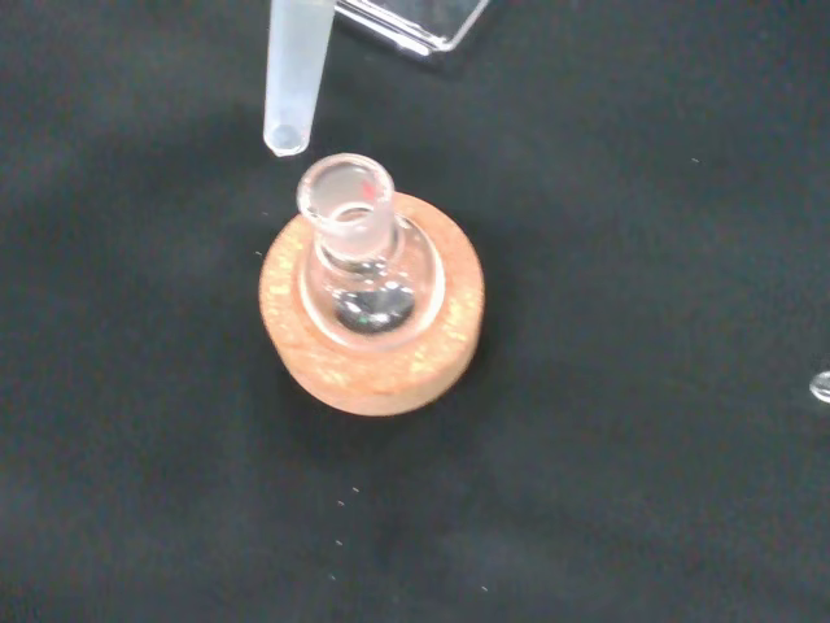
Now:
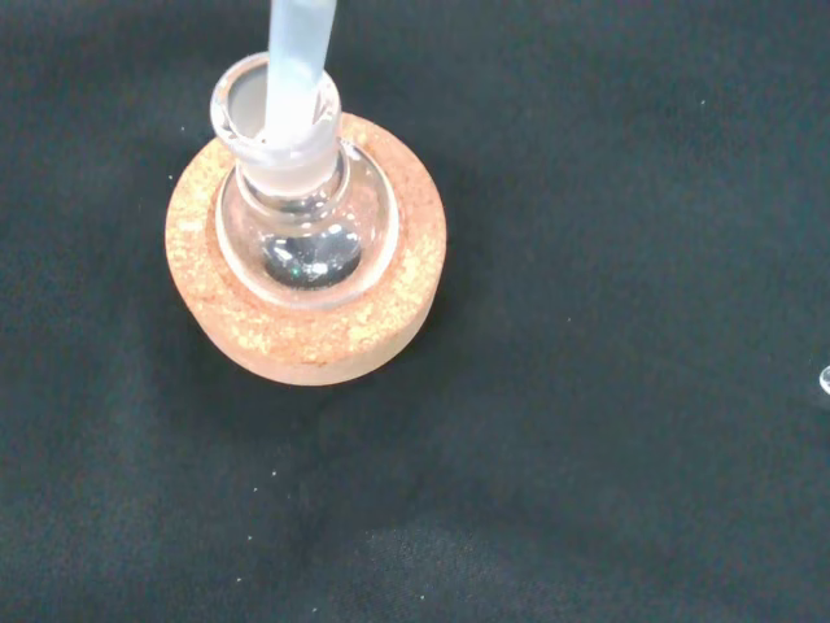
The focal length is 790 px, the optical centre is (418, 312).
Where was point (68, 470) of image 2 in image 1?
[189, 494]
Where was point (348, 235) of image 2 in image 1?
[403, 289]
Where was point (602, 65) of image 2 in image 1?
[607, 137]
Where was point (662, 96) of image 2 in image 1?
[660, 159]
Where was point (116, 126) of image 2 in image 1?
[212, 216]
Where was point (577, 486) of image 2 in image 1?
[609, 489]
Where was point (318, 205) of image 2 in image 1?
[378, 266]
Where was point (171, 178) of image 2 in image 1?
[259, 253]
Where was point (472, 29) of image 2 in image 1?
[496, 116]
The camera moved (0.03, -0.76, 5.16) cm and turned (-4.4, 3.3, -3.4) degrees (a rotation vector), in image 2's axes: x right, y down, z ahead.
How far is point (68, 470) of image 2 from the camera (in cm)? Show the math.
In image 1: (189, 494)
Lens distortion: small
Without the rotation = (189, 494) rotated by (4.4, -3.3, 3.4) degrees = (134, 419)
Parallax in x = 134 - 68 = 66 px
Pixels from centre = 134 - 418 = -284 px
Depth = (focal length · move right - pixels from centre · move ahead) / parallax = (790 · 0.03 - (-284) · 5.16) / 66 = (23.7 - (-1465.44)) / 66 = 1489.14 / 66 = 22.6 cm
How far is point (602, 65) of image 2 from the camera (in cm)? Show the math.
In image 1: (607, 137)
Lens distortion: small
Without the rotation = (607, 137) rotated by (4.4, -3.3, 3.4) degrees = (575, 85)
Parallax in x = 575 - 602 = -27 px
Pixels from centre = 575 - 418 = 157 px
Depth = (focal length · move right - pixels from centre · move ahead) / parallax = (790 · 0.03 - 157 · 5.16) / (-27) = (23.7 - 810.12) / (-27) = -786.42 / (-27) = 29.1 cm
